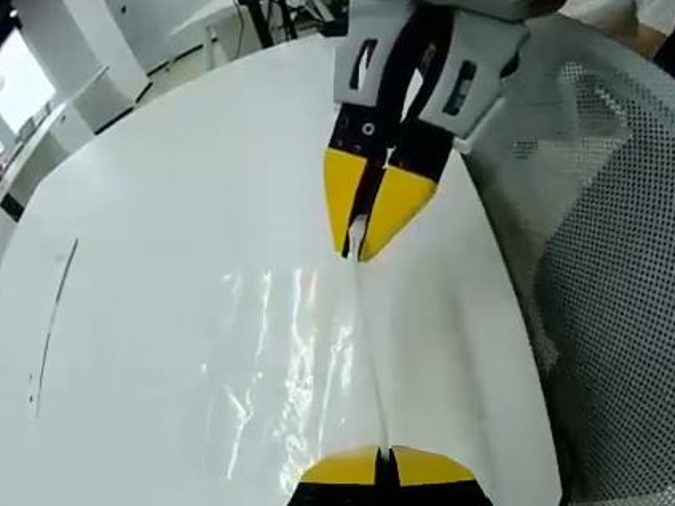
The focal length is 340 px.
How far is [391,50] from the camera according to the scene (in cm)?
12.8

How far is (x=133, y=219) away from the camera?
1.372ft

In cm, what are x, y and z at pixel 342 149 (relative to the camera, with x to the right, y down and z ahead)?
(0.1, -4.9, 15.5)

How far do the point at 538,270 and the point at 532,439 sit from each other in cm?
13.1

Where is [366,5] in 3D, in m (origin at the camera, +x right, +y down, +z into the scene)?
(0.008, -0.111, 0.121)

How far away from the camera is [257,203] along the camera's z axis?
1.140ft

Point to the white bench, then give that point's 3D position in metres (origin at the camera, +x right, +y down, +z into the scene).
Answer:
(134, 225), at (-0.282, -0.044, 0.407)

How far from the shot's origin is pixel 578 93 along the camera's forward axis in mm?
179

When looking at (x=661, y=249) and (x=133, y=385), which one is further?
(x=133, y=385)

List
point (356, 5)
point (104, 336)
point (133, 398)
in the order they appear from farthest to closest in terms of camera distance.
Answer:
point (104, 336) → point (133, 398) → point (356, 5)

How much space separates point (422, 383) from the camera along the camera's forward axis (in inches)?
8.09

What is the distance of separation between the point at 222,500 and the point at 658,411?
0.990 feet

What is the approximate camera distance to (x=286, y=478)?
0.632ft

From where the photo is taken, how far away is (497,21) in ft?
0.338

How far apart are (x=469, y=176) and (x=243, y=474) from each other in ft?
1.035

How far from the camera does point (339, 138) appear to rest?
154 mm

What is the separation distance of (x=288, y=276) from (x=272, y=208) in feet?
0.287

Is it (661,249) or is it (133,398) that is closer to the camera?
(661,249)
